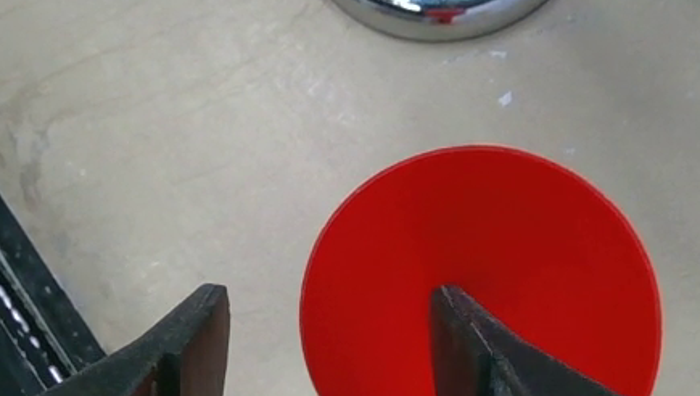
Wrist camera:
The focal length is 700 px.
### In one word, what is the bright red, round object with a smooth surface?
Disc

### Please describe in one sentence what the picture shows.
Two dark gripper fingers extend over a pale, scuffed surface bearing a large red disc, with part of a shiny, rounded metallic object visible at the top edge.

### Looking at this photo, would you say the spot at pixel column 604, row 276 is nearer to the camera than the spot at pixel column 86, row 258?
Yes

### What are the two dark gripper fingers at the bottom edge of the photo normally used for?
Grasping objects

